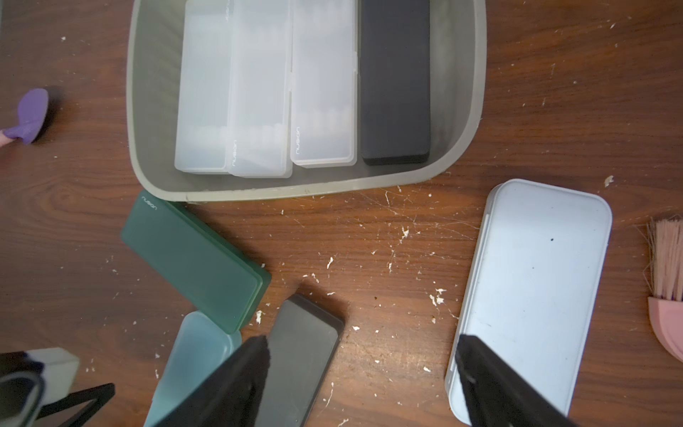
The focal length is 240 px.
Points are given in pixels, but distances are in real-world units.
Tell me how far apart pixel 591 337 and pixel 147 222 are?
19.07 inches

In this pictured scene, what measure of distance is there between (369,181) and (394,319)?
141 mm

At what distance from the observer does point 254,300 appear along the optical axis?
0.264m

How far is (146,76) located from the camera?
278 millimetres

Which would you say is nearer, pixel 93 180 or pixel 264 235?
pixel 264 235

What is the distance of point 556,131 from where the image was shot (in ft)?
0.756

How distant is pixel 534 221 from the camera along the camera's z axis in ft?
0.672

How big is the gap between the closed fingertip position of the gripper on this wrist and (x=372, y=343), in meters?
0.178

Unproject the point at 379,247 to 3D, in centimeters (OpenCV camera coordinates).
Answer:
(3.3, 3.3, 25.9)

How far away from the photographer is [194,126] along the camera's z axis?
0.930ft

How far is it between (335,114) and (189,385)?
330mm

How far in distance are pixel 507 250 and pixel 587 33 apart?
0.215 metres

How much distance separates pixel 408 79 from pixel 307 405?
0.311 metres

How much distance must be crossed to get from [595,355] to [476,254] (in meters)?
0.131

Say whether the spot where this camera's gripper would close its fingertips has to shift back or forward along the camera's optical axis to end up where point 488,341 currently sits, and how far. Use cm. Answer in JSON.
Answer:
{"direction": "forward", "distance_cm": 10.9}

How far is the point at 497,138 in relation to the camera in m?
0.241

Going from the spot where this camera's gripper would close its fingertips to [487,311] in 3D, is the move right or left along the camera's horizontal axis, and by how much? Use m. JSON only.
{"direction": "right", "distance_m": 0.118}

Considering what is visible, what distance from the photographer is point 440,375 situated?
0.237 metres

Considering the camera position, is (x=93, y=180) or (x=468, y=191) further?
(x=93, y=180)

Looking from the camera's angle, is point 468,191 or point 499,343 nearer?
point 499,343

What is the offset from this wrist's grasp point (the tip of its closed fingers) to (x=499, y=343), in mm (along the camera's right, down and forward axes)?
(126, 50, 107)

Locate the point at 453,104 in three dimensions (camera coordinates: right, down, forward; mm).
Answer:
(101, -100, 233)

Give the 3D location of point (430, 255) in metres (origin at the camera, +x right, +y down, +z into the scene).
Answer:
(0.083, 0.039, 0.247)

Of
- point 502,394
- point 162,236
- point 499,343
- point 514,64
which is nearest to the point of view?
point 502,394

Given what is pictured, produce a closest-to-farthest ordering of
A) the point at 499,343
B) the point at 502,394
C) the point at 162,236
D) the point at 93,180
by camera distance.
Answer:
1. the point at 502,394
2. the point at 499,343
3. the point at 162,236
4. the point at 93,180

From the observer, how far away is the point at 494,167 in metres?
0.240

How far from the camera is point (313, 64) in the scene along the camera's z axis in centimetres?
26.0
